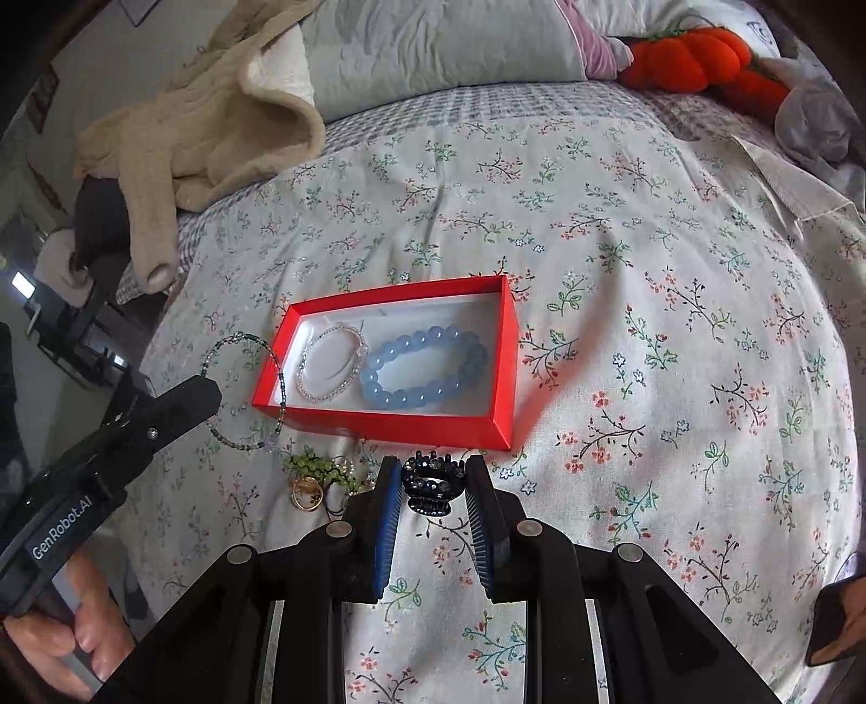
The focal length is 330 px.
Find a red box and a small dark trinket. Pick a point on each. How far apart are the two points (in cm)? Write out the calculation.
Red box: pixel (488, 431), depth ≈ 16.9 cm
Small dark trinket: pixel (434, 480), depth ≈ 11.8 cm
Offset in the image plane ≈ 3.0 cm
Depth offset = 16.9 − 11.8 = 5.1 cm
Total distance = √(offset in the image plane² + depth offset²) = √(3.0² + 5.1²) = 5.9 cm
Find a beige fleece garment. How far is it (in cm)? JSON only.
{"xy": [217, 133], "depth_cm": 57.8}
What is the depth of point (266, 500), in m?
0.243
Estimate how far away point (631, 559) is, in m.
0.062
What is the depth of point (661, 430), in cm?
17.7
